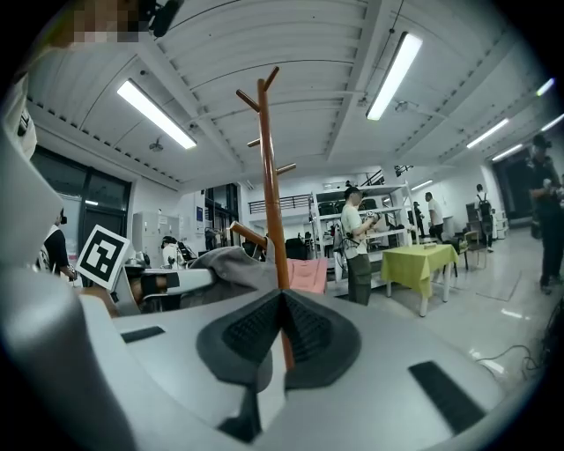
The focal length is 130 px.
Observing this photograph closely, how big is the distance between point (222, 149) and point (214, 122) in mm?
430

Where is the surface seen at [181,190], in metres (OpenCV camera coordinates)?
(-2.576, -0.820, 2.781)

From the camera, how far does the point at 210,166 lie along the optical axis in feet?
8.081

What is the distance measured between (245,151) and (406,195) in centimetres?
338.2

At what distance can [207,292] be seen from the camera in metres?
0.170

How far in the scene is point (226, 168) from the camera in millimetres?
2645

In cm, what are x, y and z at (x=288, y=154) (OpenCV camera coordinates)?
(8.8, -139.4, 250.5)

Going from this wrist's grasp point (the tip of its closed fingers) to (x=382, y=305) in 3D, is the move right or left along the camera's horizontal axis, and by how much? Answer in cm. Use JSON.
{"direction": "right", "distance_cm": 134.4}

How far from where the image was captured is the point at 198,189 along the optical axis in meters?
2.814

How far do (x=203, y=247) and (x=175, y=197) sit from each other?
1643 mm

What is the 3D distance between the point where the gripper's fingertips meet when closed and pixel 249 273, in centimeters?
8.0

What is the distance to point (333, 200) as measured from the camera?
7.853 ft

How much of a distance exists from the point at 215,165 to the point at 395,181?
3.867 metres

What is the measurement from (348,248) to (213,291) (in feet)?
4.876

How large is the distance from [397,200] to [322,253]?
6.620 ft

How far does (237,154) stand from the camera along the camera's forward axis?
226.8 cm

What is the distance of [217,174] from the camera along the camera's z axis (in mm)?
2713

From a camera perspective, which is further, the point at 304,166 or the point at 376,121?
the point at 304,166

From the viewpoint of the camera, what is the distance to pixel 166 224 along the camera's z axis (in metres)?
2.023

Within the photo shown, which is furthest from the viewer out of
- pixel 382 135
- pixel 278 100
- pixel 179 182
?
pixel 179 182

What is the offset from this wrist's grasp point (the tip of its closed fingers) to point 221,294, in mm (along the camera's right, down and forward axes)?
(-88, 55, 69)

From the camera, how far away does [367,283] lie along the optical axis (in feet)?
4.193

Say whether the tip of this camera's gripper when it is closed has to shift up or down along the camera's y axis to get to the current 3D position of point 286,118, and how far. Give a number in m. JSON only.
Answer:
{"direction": "up", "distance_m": 1.559}

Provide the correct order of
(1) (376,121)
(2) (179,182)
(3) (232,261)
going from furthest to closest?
(2) (179,182) > (1) (376,121) > (3) (232,261)

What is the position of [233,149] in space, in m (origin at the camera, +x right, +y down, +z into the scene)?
(-0.909, -1.321, 2.098)

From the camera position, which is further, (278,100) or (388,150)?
(388,150)

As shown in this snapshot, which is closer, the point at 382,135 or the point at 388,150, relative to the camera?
the point at 382,135
